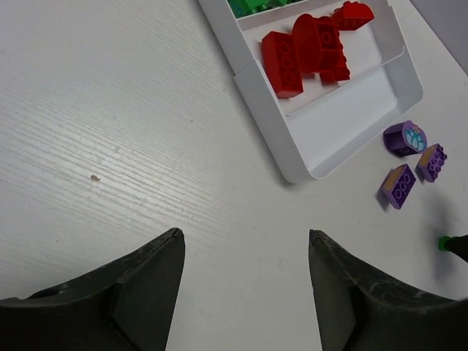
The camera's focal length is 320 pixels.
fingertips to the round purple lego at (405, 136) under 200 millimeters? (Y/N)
N
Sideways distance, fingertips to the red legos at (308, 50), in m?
Right: 0.060 meters
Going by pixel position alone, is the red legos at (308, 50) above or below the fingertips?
Above
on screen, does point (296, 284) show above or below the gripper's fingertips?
Below
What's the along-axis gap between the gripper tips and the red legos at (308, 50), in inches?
Approximately 10.7 inches
